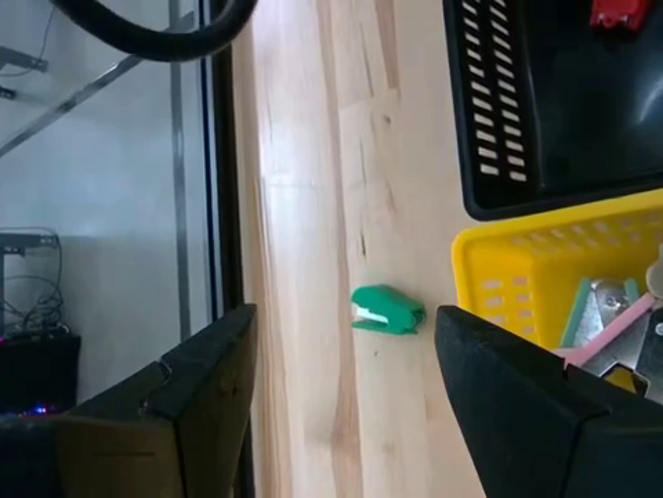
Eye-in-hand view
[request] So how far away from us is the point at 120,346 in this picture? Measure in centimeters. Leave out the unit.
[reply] 202.2
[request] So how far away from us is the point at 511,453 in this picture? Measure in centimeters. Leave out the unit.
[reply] 7.4
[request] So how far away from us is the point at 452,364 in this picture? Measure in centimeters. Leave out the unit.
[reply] 9.7
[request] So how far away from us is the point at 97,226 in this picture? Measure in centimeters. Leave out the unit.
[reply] 217.1
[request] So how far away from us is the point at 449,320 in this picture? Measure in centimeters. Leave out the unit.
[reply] 9.8
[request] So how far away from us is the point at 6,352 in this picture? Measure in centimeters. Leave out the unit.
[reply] 199.5
